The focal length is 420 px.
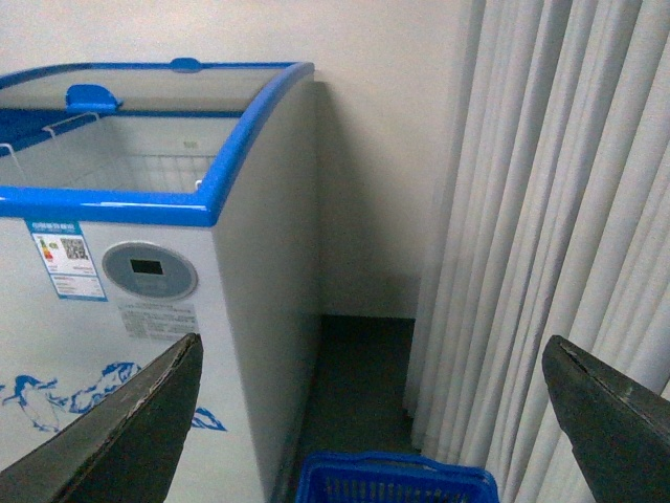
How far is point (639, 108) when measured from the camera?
1.180 ft

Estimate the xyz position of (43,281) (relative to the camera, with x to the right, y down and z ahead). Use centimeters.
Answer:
(-39.5, 3.3, 55.9)

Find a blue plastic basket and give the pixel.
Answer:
[396,481]

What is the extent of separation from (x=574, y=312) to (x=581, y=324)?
19 millimetres

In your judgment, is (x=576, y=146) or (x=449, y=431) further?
(x=449, y=431)

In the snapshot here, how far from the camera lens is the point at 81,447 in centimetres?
6.4

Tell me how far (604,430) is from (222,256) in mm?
462

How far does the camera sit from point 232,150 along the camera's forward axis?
0.529m

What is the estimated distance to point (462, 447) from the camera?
0.890m

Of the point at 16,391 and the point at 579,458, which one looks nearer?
the point at 579,458

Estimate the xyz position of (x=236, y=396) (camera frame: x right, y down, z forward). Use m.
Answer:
(-0.148, 0.209, 0.621)

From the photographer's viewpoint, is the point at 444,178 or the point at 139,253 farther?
the point at 444,178

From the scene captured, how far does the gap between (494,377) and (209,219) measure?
20.36 inches

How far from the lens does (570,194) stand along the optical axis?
44.5cm

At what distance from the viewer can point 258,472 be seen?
2.333 ft

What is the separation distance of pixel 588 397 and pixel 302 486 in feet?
2.733

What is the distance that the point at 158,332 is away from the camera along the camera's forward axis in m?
0.578

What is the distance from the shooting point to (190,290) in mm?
526
